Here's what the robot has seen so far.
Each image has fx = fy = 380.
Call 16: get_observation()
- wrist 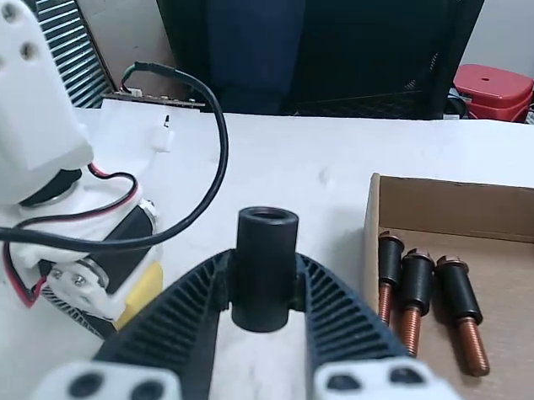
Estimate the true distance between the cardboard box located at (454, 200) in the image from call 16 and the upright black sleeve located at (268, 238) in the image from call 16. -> 19.3 centimeters.
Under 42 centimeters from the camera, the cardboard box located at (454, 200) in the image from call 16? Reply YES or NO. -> YES.
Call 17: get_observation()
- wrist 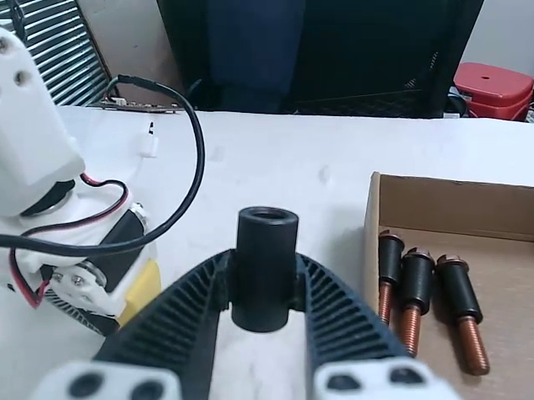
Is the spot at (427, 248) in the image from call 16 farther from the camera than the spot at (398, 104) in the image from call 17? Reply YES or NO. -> NO.
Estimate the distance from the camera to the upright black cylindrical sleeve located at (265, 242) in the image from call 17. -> 11.9 centimeters.
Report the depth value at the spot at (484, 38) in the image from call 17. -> 175.7 centimeters.
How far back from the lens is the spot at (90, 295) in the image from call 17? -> 17.4 centimeters.
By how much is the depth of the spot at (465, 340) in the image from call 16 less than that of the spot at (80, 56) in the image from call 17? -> 87.4 centimeters.
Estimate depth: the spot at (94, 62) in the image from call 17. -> 113.6 centimeters.
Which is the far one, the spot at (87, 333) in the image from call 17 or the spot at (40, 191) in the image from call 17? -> The spot at (87, 333) in the image from call 17.
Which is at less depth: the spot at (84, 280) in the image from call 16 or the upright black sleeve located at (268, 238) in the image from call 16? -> The upright black sleeve located at (268, 238) in the image from call 16.
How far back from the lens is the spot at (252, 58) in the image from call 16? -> 46.2 centimeters.
